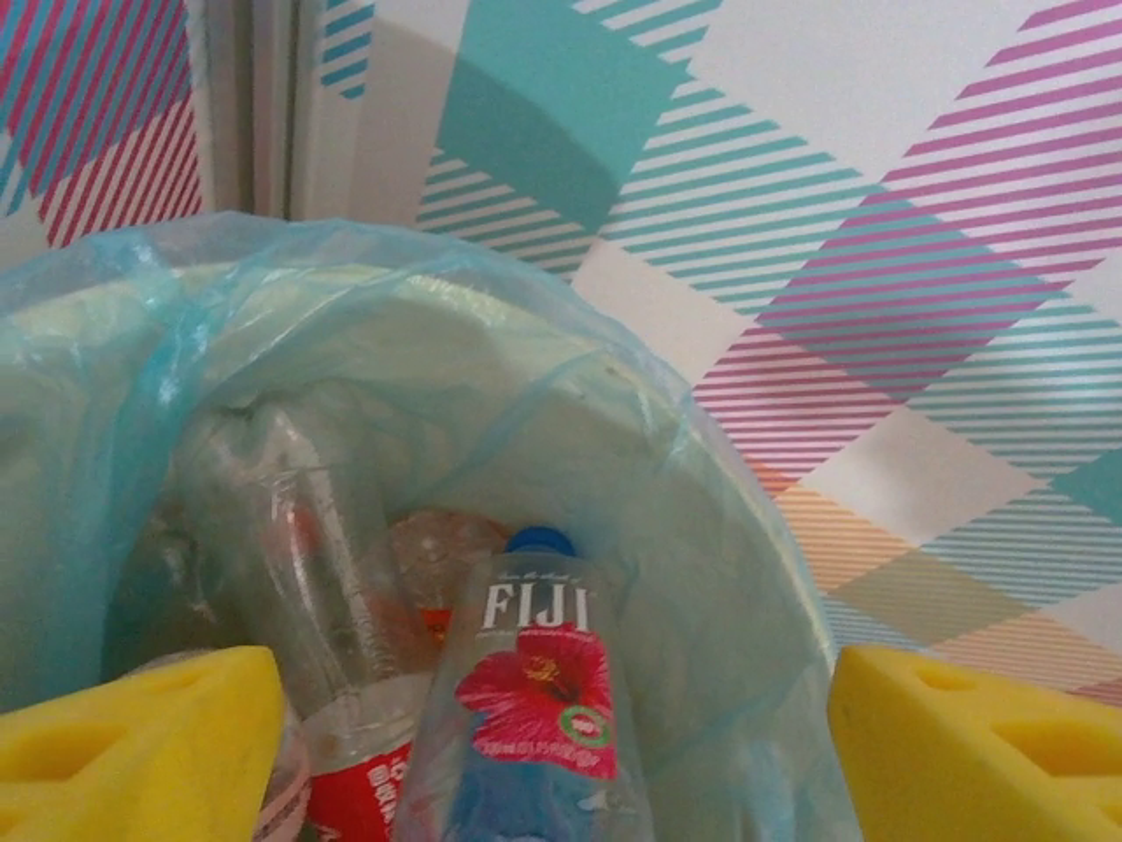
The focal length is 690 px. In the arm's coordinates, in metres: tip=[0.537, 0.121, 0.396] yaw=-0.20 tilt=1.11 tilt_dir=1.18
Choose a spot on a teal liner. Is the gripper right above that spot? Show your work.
Teal liner: at (106, 353)
Where the gripper would land: (381, 809)
Error right in the picture: about -0.097 m
Error up in the picture: about 0.098 m
Picture right, in the arm's axes = (cos(yaw), sin(yaw)) = (cos(-0.20), sin(-0.20)) = (0.980, -0.199)
Picture up, in the arm's axes = (-sin(yaw), cos(yaw)) = (0.199, 0.980)
Move = error right * picture right + error up * picture up = -0.097 * (0.980, -0.199) + 0.098 * (0.199, 0.980) = (-0.076, 0.115) m
Goal = tip + move = (0.537, 0.121) + (-0.076, 0.115) = (0.461, 0.236) m
Length of the move = sqrt((-0.076)^2 + 0.115^2) = 0.138 m
Lined up (within 0.02 m)? 0.138 >= 0.02, so no
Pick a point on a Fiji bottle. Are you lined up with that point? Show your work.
Fiji bottle: at (526, 700)
Where the gripper would land: (381, 809)
Error right in the picture: about 0.024 m
Error up in the picture: about 0.019 m
Picture right, in the arm's axes = (cos(yaw), sin(yaw)) = (cos(-0.20), sin(-0.20)) = (0.980, -0.199)
Picture up, in the arm's axes = (-sin(yaw), cos(yaw)) = (0.199, 0.980)
Move = error right * picture right + error up * picture up = 0.024 * (0.980, -0.199) + 0.019 * (0.199, 0.980) = (0.027, 0.014) m
Goal = tip + move = (0.537, 0.121) + (0.027, 0.014) = (0.564, 0.135) m
Length of the move = sqrt(0.027^2 + 0.014^2) = 0.030 m
Lined up (within 0.02 m)? 0.030 >= 0.02, so no
